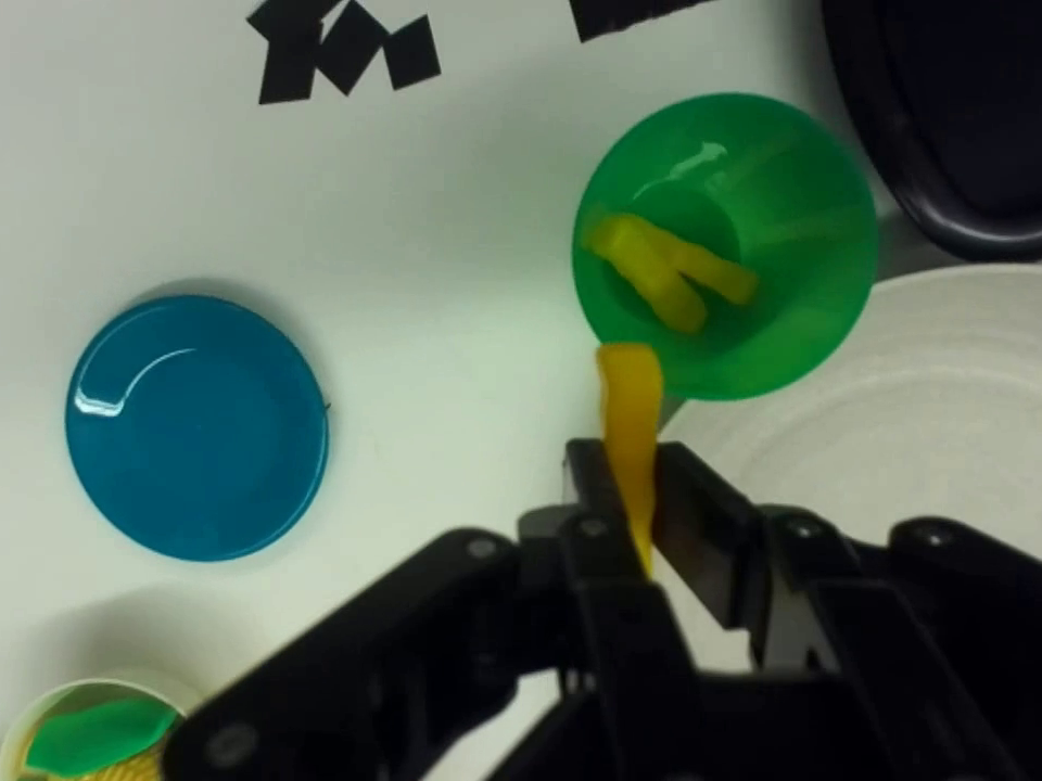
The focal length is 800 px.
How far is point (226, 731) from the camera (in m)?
0.086
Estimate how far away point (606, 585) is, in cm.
10.5
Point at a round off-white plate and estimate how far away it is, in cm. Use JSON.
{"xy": [979, 423], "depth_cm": 28.0}
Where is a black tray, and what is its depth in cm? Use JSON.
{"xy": [1012, 118], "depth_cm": 26.5}
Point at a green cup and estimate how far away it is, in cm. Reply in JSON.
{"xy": [793, 315], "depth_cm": 23.3}
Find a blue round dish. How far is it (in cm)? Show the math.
Position in the image: (195, 427)
Opposite edges: (100, 331), (294, 524)
Span in pixels = √((294 - 100)² + (524 - 331)²) = 274 px
True span ≈ 9.9 cm
Distance = focal length × true span / span in pixels = 800 × 9.9 / 274 = 28.9 cm
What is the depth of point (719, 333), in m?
0.259
